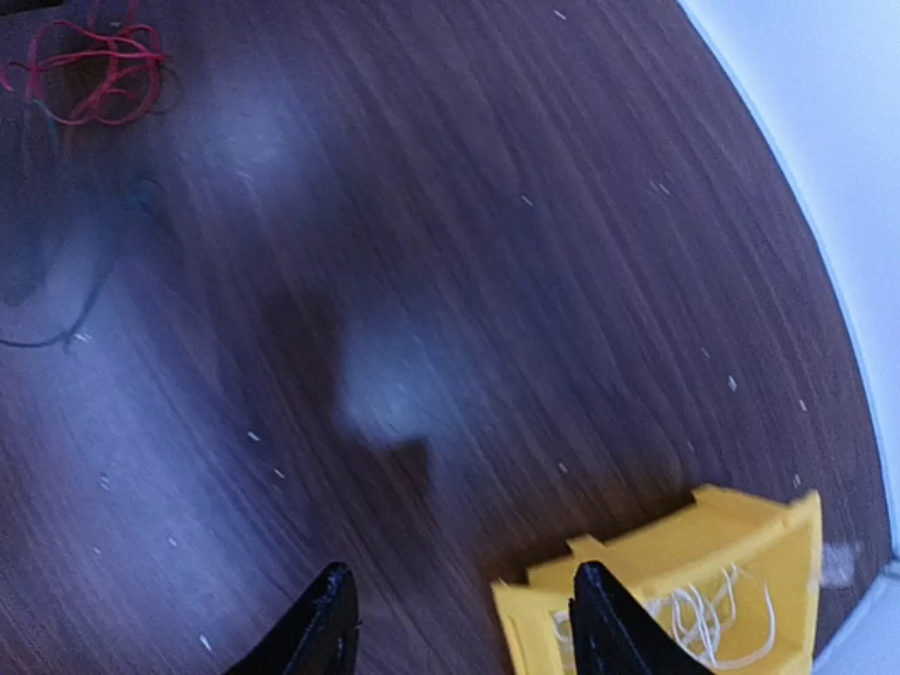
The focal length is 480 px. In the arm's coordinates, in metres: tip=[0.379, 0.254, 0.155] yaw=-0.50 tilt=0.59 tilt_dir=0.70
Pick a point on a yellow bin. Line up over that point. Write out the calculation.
Yellow bin: pixel (729, 528)
Spot straight below the gripper: (397, 481)
Offset right in the image ≈ 0.156 m
Offset up in the image ≈ -0.031 m
Image right, in the arm's axes = (cos(yaw), sin(yaw)) = (cos(-0.50), sin(-0.50)) = (0.878, -0.479)
Image up, in the arm's axes = (-sin(yaw), cos(yaw)) = (0.479, 0.878)
Move = offset right * image right + offset up * image up = 0.156 * (0.878, -0.479) + (-0.031) * (0.479, 0.878) = (0.122, -0.102) m
New position = tip + move = (0.379, 0.254) + (0.122, -0.102) = (0.501, 0.152) m
Distance to move = sqrt(0.122^2 + (-0.102)^2) = 0.159 m
Lined up already (within 0.02 m)? 0.159 >= 0.02, so no
